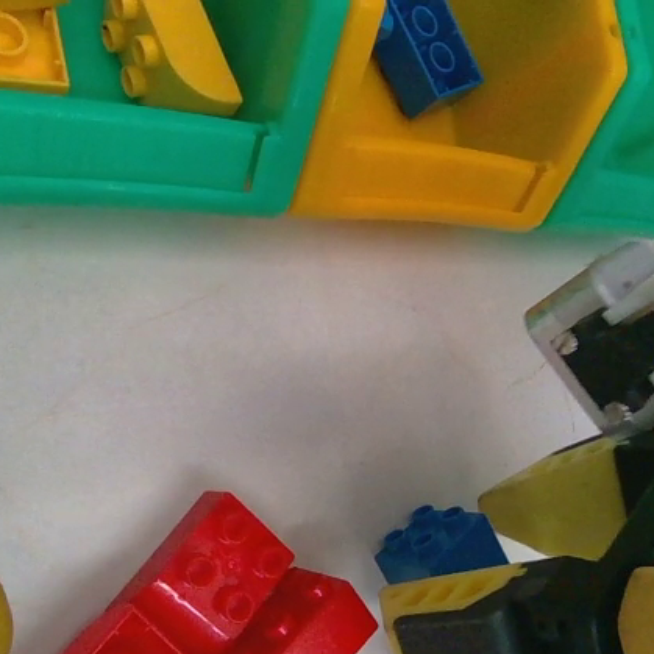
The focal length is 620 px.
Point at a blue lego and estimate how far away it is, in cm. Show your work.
Position in the image: (444, 542)
Edges: (381, 549), (492, 530)
Size in the image = sqrt((492 - 381)^2 + (549 - 530)^2) = 113 px
Physical size ≈ 4.1 cm
Depth = focal length * physical size / size in the image = 620 * 4.1 / 113 = 22.5 cm
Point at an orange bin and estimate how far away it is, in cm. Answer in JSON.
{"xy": [487, 159], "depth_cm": 22.4}
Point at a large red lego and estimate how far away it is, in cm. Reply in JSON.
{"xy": [314, 623], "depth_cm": 18.0}
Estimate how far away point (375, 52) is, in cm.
25.7
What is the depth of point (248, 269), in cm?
22.2
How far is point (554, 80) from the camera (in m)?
0.235
